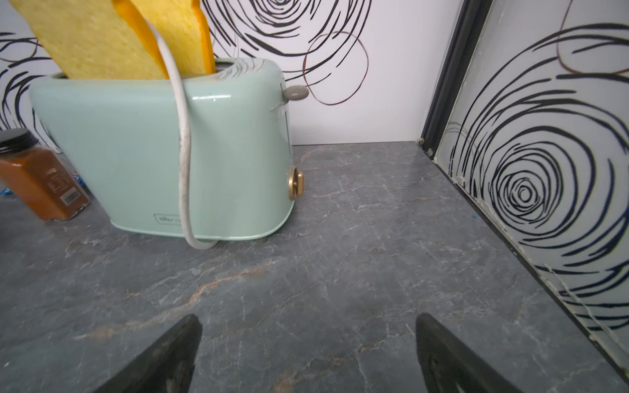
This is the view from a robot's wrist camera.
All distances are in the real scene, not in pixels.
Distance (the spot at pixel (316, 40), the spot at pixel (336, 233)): 12.8 in
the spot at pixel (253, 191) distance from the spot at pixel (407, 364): 7.3 in
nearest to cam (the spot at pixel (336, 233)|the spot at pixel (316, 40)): The spot at pixel (336, 233)
